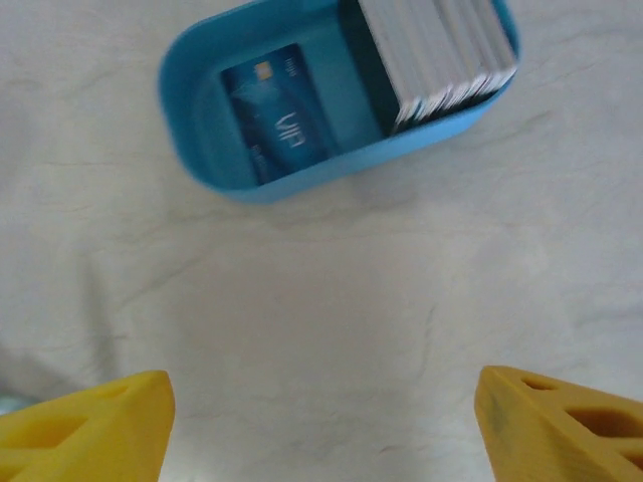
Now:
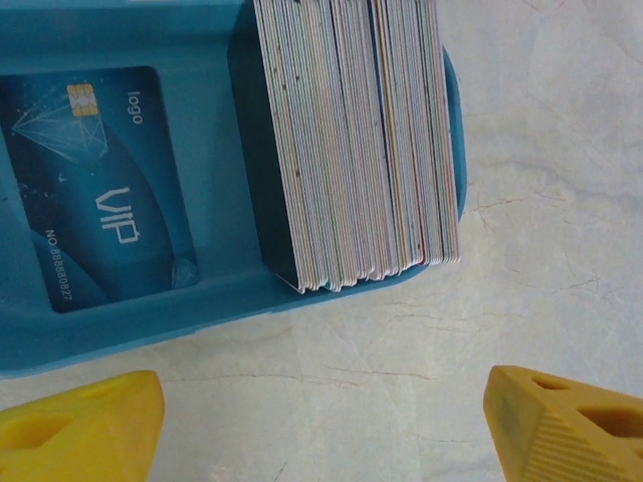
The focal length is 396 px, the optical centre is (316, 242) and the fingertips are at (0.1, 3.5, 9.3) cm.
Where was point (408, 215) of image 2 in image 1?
[468, 48]
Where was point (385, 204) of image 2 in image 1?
[448, 44]
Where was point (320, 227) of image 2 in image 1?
[407, 66]
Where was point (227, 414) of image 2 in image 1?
[382, 264]
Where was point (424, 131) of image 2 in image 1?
out of view
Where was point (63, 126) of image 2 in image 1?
[256, 86]
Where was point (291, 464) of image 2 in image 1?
[441, 304]
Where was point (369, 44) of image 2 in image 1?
out of view
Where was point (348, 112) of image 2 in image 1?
out of view
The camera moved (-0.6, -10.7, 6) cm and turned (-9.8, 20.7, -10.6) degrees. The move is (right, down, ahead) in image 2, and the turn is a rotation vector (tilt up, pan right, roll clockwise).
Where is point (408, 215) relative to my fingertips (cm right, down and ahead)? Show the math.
In image 1: (468, 48)
Lens distortion: small
Corrected for the turn = (468, 48) rotated by (9.8, -20.7, 10.6) degrees = (364, -3)
Parallax in y = -3 - 215 = -218 px
Pixels from centre = -3 - 242 = -245 px
Depth = (focal length * move down - pixels from centre * move ahead) / parallax = (396 * (-10.7) - (-245) * 6) / (-218) = (-4237.2 - (-1470)) / (-218) = -2767.2 / (-218) = 12.7 cm
Right of the camera = (x - centre x) * depth / focal length = (408 - 316) * 12.7 / 396 = 3.0 cm
Down from the camera = (y - centre y) * depth / focal length = (215 - 242) * 12.7 / 396 = -0.9 cm
Offset = (right, down, depth) - fingertips = (3.0, -0.9, 12.7) - (0.1, 3.5, 9.3) = (2.9, -4.4, 3.4) cm
Between the fingers? no
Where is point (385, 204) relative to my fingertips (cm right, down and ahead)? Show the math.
In image 1: (448, 44)
Lens distortion: small
Corrected for the turn = (448, 44) rotated by (9.8, -20.7, 10.6) degrees = (347, -15)
Parallax in y = -15 - 204 = -219 px
Pixels from centre = -15 - 242 = -257 px
Depth = (focal length * move down - pixels from centre * move ahead) / parallax = (396 * (-10.7) - (-257) * 6) / (-219) = (-4237.2 - (-1542)) / (-219) = -2695.2 / (-219) = 12.3 cm
Right of the camera = (x - centre x) * depth / focal length = (385 - 316) * 12.3 / 396 = 2.1 cm
Down from the camera = (y - centre y) * depth / focal length = (204 - 242) * 12.3 / 396 = -1.2 cm
Offset = (right, down, depth) - fingertips = (2.1, -1.2, 12.3) - (0.1, 3.5, 9.3) = (2.0, -4.7, 3.0) cm
Between the fingers? no
